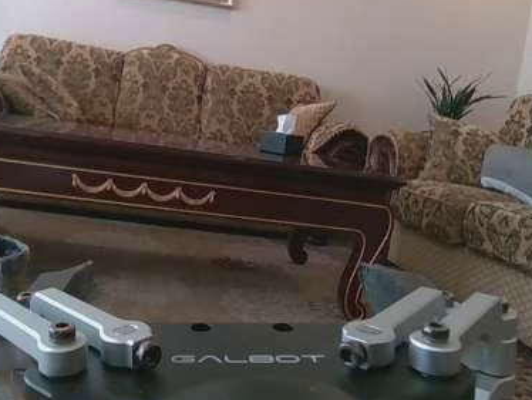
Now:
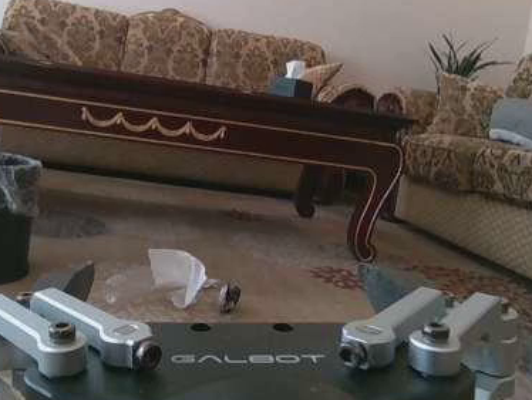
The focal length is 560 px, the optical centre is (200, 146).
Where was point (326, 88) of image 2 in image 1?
[320, 128]
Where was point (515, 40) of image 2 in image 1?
[510, 72]
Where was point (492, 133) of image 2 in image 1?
[484, 181]
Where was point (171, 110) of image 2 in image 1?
[161, 175]
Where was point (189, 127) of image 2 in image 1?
[179, 192]
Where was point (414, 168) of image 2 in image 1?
[406, 216]
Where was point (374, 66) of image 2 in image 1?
[369, 99]
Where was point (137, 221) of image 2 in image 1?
[128, 278]
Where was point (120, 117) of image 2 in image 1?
[110, 183]
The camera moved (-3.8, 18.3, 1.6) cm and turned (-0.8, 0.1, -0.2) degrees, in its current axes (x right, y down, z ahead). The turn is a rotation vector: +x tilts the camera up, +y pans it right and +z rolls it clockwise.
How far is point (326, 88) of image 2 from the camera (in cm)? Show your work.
Match in image 1: (320, 128)
Lens distortion: small
Without the rotation = (320, 128) rotated by (0.8, -0.1, 0.2) degrees = (319, 121)
Disparity in y = 121 - 88 = 33 px
Pixels from centre = 121 - 146 = -25 px
Depth = (focal length * move down - pixels from centre * move ahead) / disparity = (560 * 18.3 - (-25) * 1.6) / 33 = (10248 - (-40)) / 33 = 10288 / 33 = 311.8 cm
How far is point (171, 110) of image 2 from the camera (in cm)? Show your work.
Match in image 1: (161, 175)
Lens distortion: small
Without the rotation = (161, 175) rotated by (0.8, -0.1, 0.2) degrees = (160, 167)
Disparity in y = 167 - 110 = 57 px
Pixels from centre = 167 - 146 = 21 px
Depth = (focal length * move down - pixels from centre * move ahead) / disparity = (560 * 18.3 - 21 * 1.6) / 57 = (10248 - 33.6) / 57 = 10214.4 / 57 = 179.2 cm
